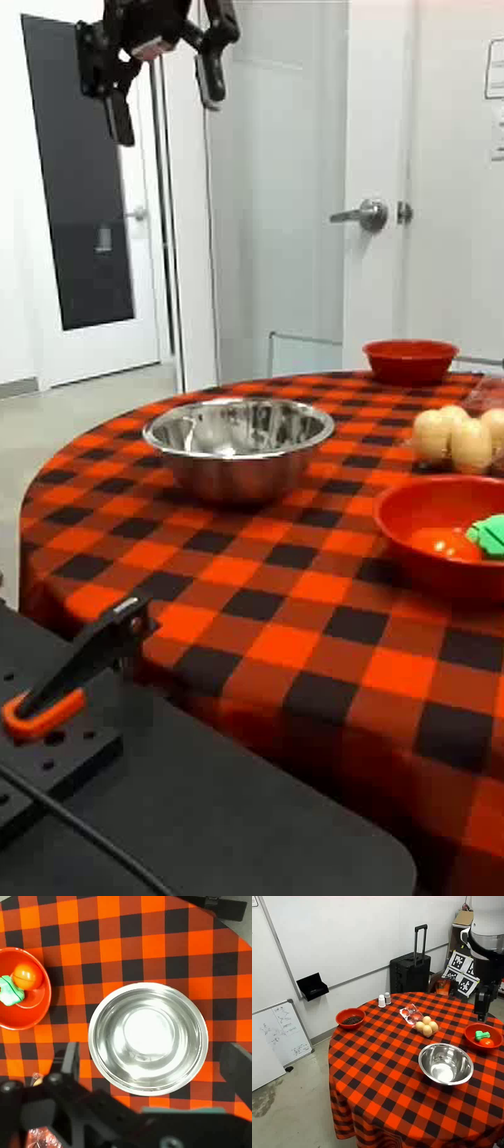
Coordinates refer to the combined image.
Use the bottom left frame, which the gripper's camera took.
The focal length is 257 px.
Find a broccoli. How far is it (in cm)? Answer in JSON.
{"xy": [10, 991], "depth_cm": 50.7}
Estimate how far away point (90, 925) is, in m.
0.49
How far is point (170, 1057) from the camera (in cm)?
49.0
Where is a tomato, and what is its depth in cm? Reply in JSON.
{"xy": [27, 975], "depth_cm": 49.7}
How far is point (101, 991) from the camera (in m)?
0.51
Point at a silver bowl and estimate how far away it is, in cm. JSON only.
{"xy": [148, 1036], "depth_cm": 50.2}
